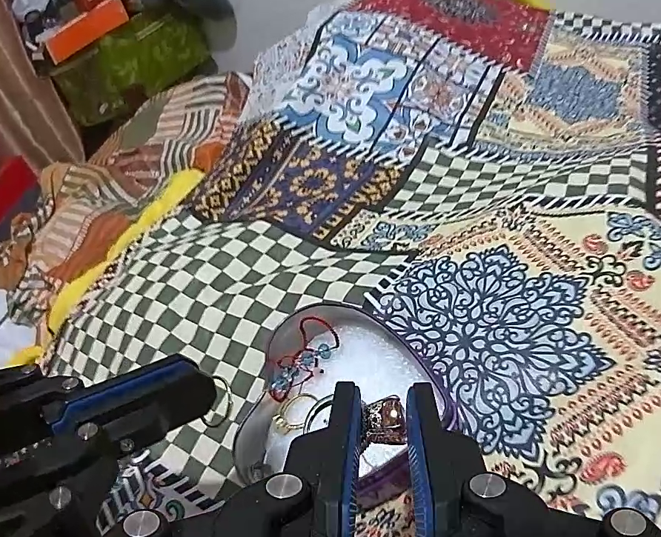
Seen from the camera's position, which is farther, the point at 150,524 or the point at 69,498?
the point at 69,498

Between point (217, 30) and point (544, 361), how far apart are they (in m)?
1.722

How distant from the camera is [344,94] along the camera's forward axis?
45.1cm

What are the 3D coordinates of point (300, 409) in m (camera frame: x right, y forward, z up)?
(-0.015, 0.210, -0.066)

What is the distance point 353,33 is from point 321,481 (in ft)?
1.632

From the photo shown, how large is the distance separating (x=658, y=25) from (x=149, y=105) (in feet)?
3.553

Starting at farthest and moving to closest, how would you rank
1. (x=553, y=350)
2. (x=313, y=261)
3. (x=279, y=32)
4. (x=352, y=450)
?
(x=279, y=32), (x=313, y=261), (x=553, y=350), (x=352, y=450)

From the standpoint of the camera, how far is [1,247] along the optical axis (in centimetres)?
80.2

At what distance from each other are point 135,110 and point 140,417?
3.894 ft

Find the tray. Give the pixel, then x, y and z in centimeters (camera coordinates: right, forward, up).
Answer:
(257, 441), at (-3.6, 20.5, -8.1)

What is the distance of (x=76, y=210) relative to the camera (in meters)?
0.764

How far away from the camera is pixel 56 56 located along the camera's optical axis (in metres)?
1.144

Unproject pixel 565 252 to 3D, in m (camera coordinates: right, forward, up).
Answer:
(0.133, 0.237, 0.010)

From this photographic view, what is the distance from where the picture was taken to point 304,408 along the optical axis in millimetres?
209

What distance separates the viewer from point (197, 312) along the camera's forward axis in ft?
0.964

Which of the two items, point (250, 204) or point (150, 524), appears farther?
point (250, 204)

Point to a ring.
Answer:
[387,412]

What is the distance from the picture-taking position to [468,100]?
0.436 metres

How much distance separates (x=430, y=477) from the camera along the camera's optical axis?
79 millimetres

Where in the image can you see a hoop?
(216, 401)
